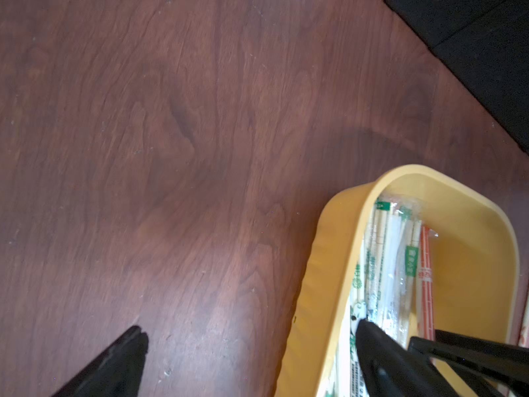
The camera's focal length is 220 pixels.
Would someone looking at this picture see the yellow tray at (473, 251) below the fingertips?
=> No.
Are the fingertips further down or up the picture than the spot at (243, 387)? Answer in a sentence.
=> The fingertips are further up in the picture.
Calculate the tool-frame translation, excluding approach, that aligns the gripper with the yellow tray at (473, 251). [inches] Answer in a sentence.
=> Move 7.7 in to the right and 1.6 in down.
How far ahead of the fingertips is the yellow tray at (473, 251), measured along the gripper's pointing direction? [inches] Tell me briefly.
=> 3.8 in or so.
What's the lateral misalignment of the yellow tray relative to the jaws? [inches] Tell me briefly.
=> Something like 7.7 in to the right.
